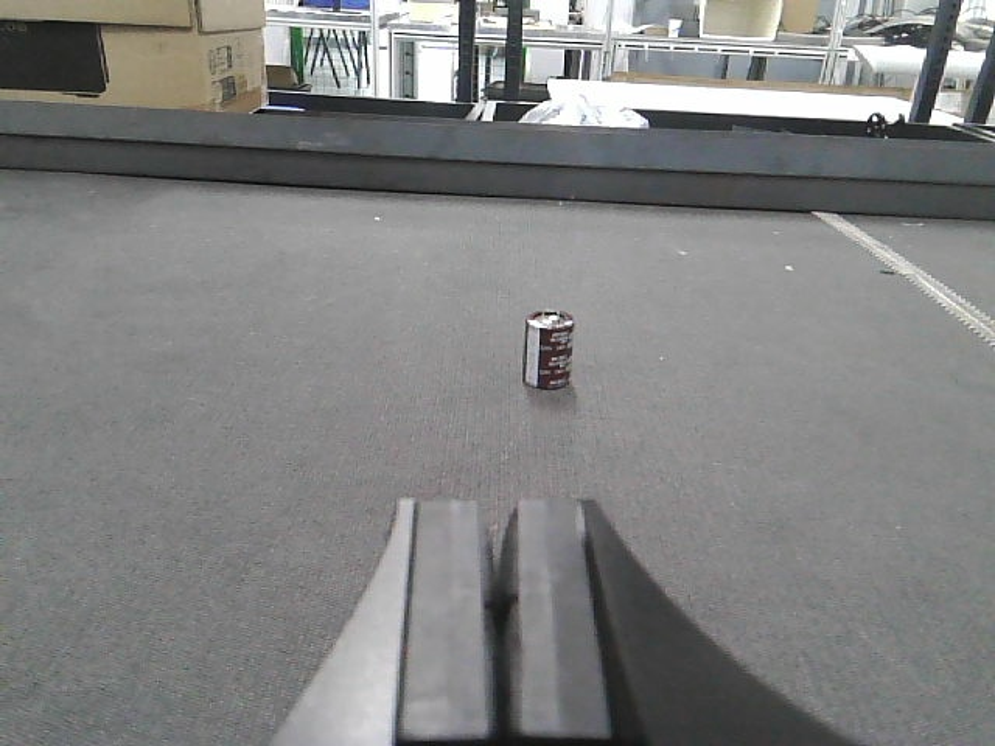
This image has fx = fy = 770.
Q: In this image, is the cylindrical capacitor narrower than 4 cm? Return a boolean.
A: True
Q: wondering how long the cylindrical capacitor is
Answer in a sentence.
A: From one end to the other, the cylindrical capacitor is roughly 4.9 cm.
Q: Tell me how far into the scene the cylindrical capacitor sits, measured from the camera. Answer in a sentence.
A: The depth of the cylindrical capacitor is 47.2 cm.
